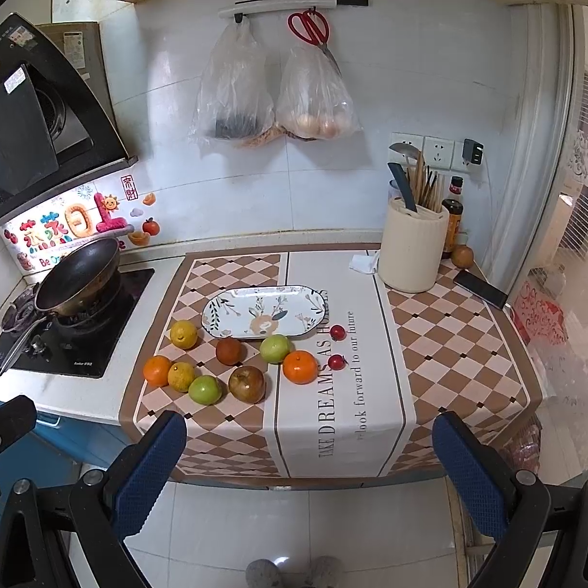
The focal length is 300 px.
Assuming the lens faces north, is the orange at x=301, y=367 east or west of the green apple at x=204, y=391?
east
Measured horizontally, which is nearer the left border of the photo: the green apple or the orange at x=301, y=367?
the green apple
